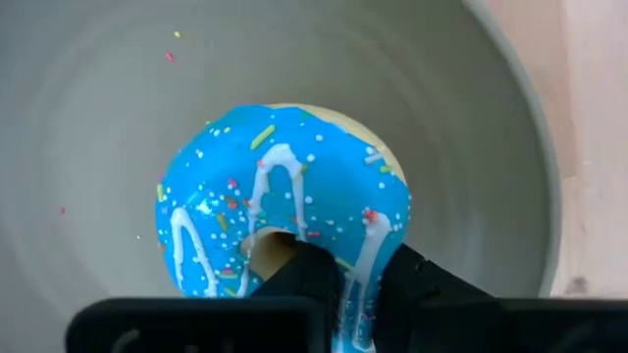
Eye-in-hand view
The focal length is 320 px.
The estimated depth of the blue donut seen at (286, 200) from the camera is 7.8 cm.
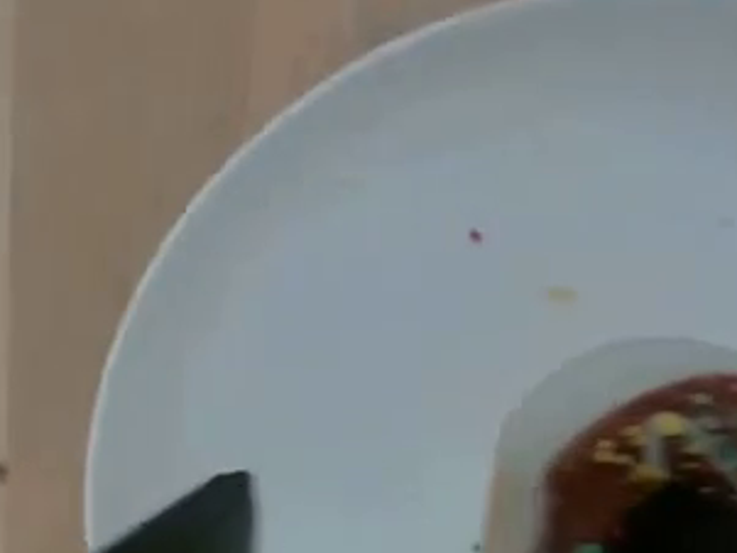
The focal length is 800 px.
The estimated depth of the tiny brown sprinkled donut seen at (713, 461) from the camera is 9.9 cm.
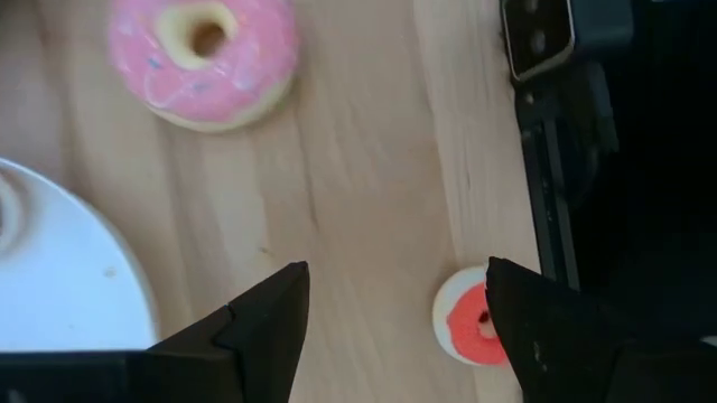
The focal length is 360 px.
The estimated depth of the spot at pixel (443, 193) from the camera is 20.0 cm.
